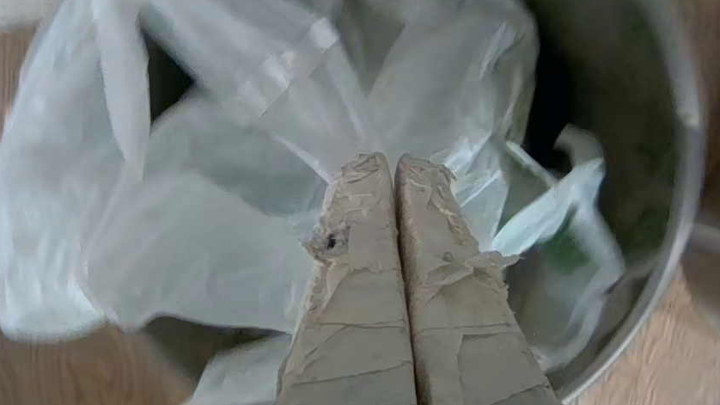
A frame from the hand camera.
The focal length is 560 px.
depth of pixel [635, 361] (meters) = 0.481
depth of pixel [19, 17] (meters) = 0.479
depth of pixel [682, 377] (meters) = 0.479
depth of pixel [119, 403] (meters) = 0.526
